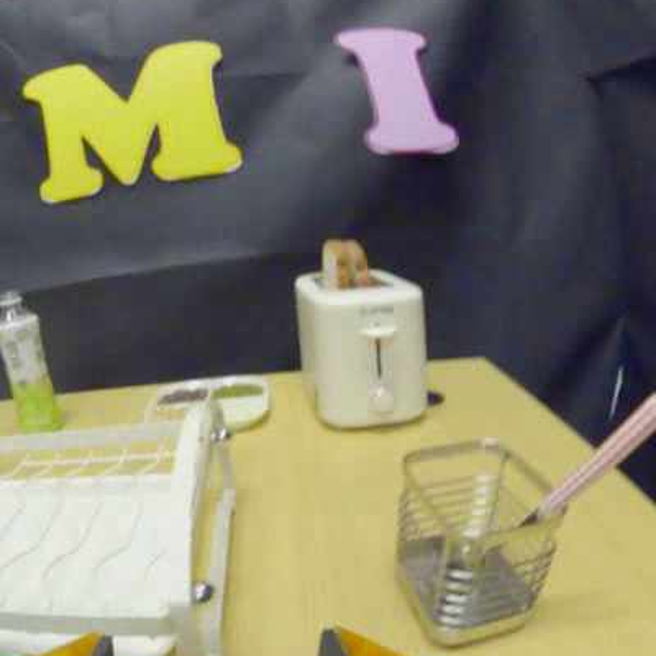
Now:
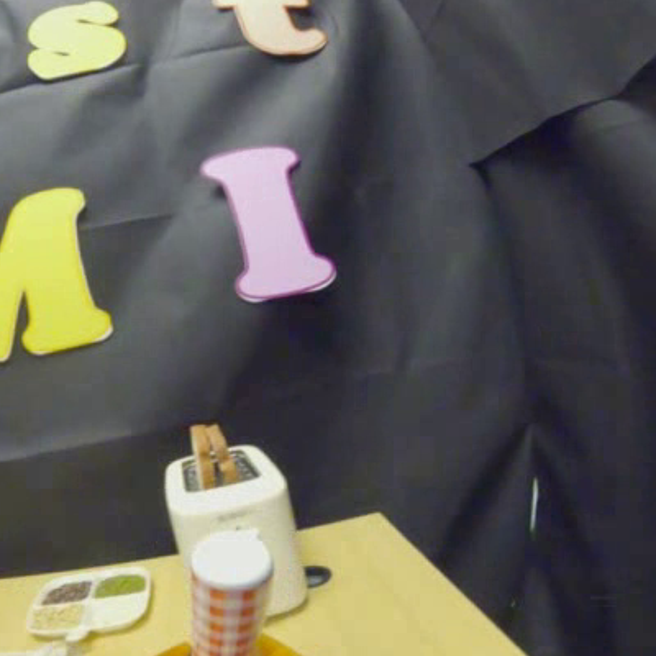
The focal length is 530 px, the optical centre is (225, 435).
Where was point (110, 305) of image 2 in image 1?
[240, 143]
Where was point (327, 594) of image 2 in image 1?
[441, 414]
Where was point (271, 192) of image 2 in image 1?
[401, 66]
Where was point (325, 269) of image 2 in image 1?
[450, 136]
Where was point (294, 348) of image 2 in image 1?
[414, 201]
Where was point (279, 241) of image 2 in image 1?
[408, 106]
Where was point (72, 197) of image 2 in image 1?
[209, 49]
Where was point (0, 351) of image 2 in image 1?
[128, 175]
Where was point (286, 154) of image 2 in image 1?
[415, 38]
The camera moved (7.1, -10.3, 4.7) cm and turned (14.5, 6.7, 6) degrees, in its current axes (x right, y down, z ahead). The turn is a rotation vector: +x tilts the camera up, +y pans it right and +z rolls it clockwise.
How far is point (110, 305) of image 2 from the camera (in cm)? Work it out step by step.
Same point in image 1: (240, 143)
Lens distortion: too large to triangulate
Estimated depth ≈ 77.4 cm
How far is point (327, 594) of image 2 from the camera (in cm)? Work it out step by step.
Same point in image 1: (441, 414)
Lens distortion: too large to triangulate
Estimated depth ≈ 55.2 cm
